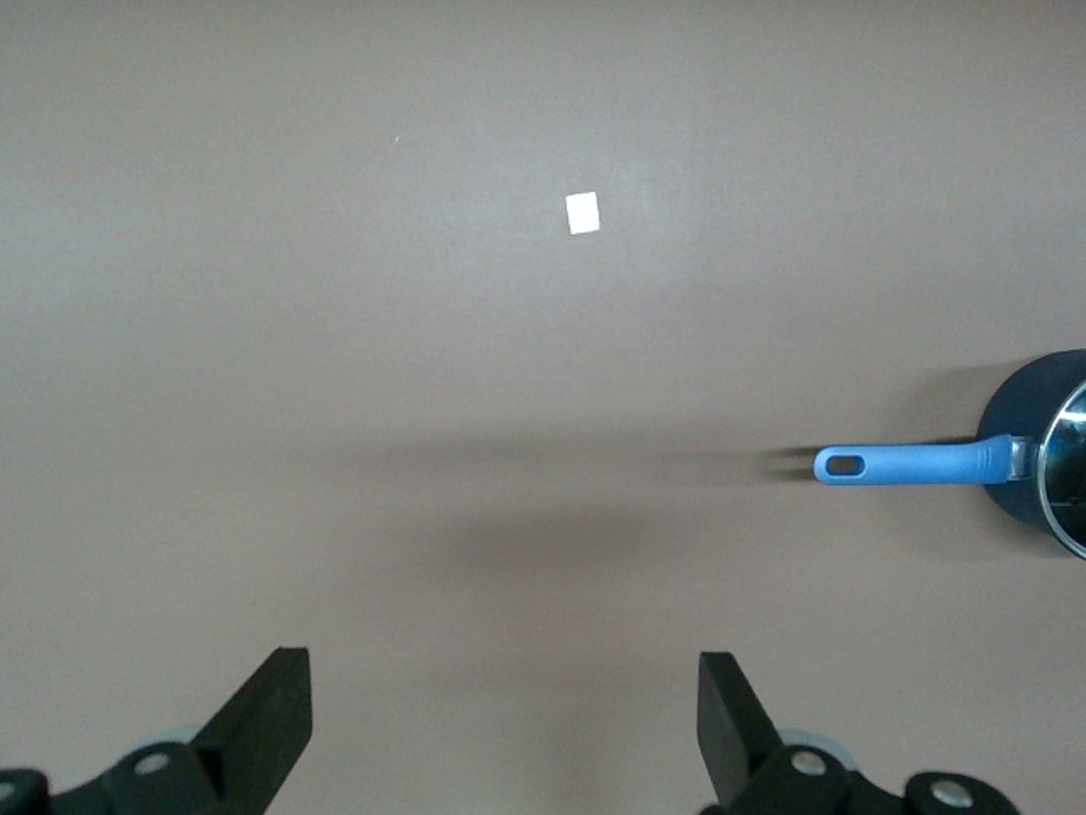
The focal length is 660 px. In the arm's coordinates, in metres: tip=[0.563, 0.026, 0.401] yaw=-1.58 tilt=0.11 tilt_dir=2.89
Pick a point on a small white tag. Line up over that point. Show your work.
Small white tag: pixel (582, 207)
Where the gripper would land: (548, 395)
Gap right in the picture ≈ 0.032 m
Gap up in the picture ≈ 0.154 m
Picture right, in the arm's axes = (cos(yaw), sin(yaw)) = (cos(-1.58), sin(-1.58)) = (-0.009, -1.000)
Picture up, in the arm's axes = (-sin(yaw), cos(yaw)) = (1.000, -0.009)
Move = gap right · picture right + gap up · picture up = 0.032 · (-0.009, -1.000) + 0.154 · (1.000, -0.009) = (0.154, -0.033) m
Goal = tip + move = (0.563, 0.026) + (0.154, -0.033) = (0.717, -0.007) m
Distance to move = √(0.154² + (-0.033)²) = 0.157 m
Lined up before moving (within 0.02 m)? 0.157 ≥ 0.02, so no
